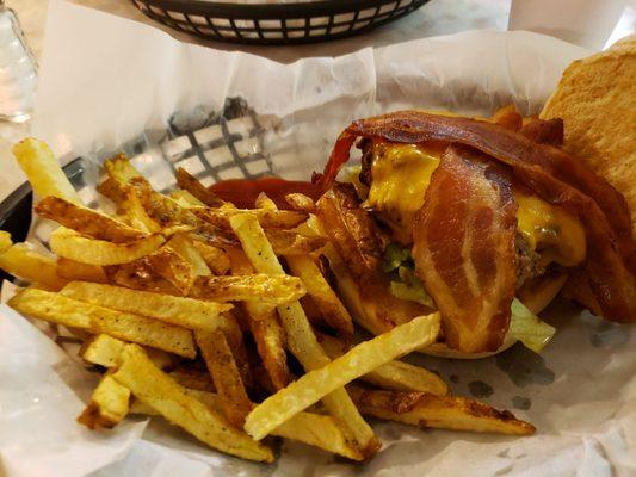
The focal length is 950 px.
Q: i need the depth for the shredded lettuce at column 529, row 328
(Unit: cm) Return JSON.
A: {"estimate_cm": 40.7}
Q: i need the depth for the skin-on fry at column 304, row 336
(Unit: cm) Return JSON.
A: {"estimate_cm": 39.0}
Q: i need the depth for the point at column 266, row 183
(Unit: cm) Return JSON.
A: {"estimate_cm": 51.3}
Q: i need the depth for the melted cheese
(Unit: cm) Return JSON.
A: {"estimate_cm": 41.1}
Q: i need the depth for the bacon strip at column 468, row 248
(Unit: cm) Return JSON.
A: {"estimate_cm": 39.4}
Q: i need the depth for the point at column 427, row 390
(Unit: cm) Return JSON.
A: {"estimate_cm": 39.1}
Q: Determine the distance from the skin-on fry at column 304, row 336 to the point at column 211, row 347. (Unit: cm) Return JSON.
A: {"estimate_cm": 3.9}
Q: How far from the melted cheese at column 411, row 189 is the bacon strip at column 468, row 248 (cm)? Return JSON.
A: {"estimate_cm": 3.8}
